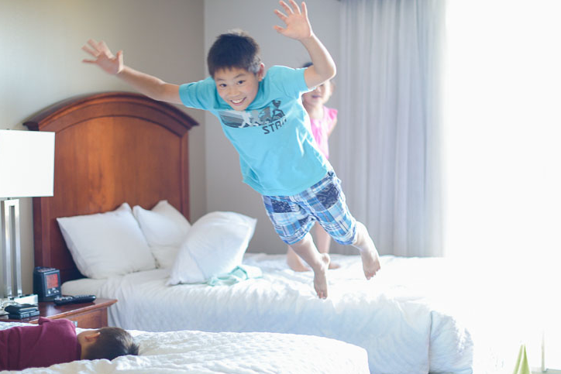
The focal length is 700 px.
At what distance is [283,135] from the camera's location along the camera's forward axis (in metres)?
2.85

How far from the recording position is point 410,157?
4781mm

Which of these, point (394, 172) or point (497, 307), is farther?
point (394, 172)

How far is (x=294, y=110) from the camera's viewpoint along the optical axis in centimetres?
290

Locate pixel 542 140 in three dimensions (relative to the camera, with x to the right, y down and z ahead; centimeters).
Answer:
(167, -30, 451)

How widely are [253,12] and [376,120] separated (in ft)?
4.16

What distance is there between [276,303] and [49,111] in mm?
1621

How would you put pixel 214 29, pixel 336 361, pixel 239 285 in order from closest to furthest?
pixel 336 361 → pixel 239 285 → pixel 214 29

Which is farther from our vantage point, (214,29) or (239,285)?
(214,29)

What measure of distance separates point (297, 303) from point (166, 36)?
246 centimetres

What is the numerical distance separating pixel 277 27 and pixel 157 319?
169cm

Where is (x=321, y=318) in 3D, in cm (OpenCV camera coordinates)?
(19, 60, 316)

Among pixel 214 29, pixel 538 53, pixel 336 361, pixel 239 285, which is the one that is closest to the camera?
pixel 336 361

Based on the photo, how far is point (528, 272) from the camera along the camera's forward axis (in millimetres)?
4533

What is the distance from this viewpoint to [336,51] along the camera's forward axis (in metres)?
5.01

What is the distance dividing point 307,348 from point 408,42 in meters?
2.98

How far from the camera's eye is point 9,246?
3318mm

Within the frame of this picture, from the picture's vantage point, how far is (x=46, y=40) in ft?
12.5

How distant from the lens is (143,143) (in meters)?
4.48

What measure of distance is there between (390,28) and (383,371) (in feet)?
8.54

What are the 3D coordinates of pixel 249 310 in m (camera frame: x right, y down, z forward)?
(-0.15, 0.59, 3.31)

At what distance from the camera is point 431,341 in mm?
2969

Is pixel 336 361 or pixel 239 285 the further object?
pixel 239 285
